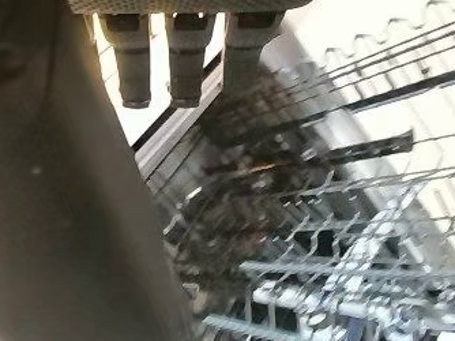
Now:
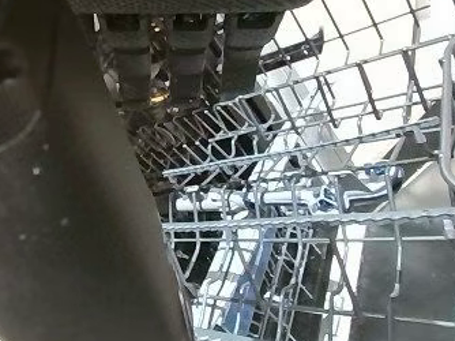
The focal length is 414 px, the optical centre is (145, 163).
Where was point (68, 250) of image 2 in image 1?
on the gripper
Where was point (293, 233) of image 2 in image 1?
out of view
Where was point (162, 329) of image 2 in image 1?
on the gripper
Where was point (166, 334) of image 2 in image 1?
on the gripper
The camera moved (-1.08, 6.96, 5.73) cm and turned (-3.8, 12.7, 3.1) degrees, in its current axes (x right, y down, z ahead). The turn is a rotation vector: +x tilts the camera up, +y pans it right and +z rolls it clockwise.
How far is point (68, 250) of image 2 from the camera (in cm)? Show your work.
In image 1: it moves with the camera, so can't triangulate
Depth ≈ 6.6 cm
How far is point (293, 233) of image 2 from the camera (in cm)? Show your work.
In image 1: out of view, so can't triangulate
Depth ≈ 38.4 cm
